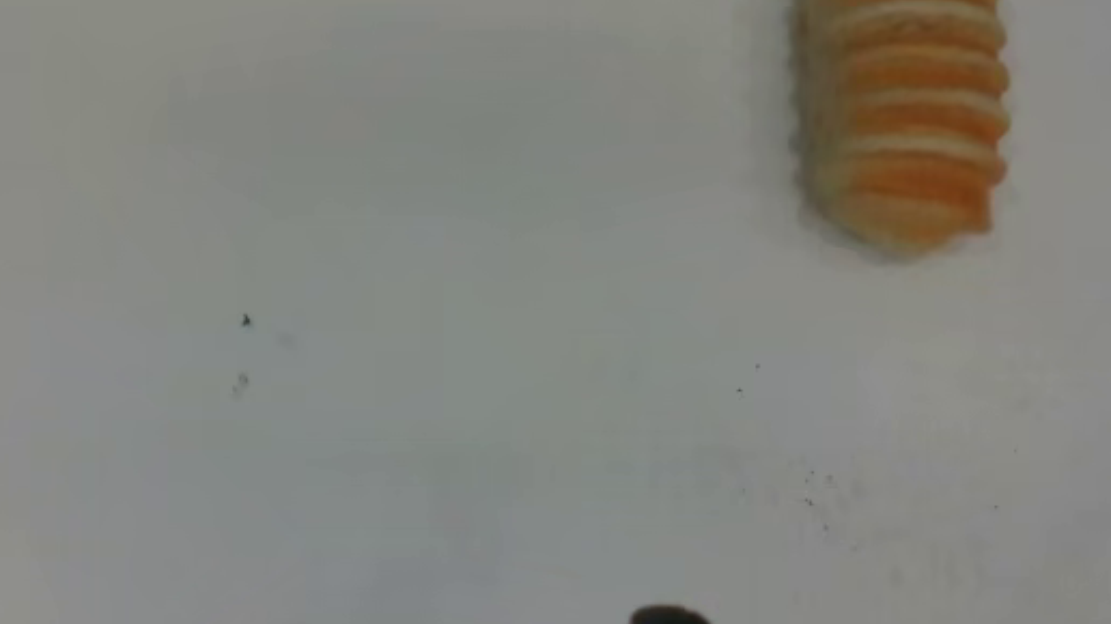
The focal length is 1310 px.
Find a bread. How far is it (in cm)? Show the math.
Location: (903, 54)
Edge pixels: (795, 62), (1004, 62)
Size in pixels = 1004 - 795 = 209 px
Real size ≈ 6.8 cm
Distance = focal length * real size / size in pixels = 1310 * 6.8 / 209 = 42.6 cm
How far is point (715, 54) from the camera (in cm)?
46.4
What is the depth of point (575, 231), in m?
0.449
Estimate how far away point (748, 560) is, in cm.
42.4
